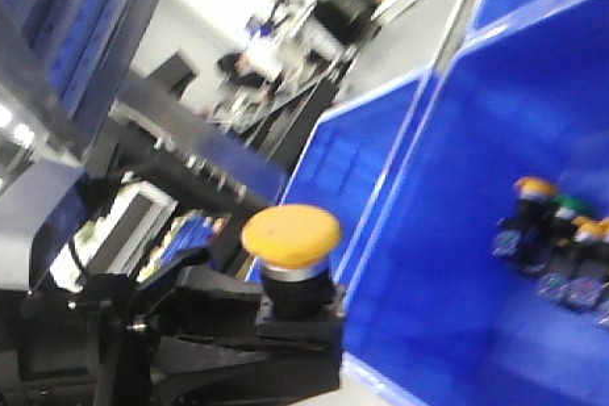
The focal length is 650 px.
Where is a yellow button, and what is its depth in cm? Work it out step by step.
Position in the image: (291, 235)
Endpoints: (242, 237), (340, 237)
Size in the image = 340 - 242 = 98 px
Real size ≈ 3.8 cm
Depth = focal length · real size / size in the image = 650 · 3.8 / 98 = 25.2 cm
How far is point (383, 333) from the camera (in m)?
0.620
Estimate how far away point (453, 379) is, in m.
0.649
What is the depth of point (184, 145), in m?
1.049
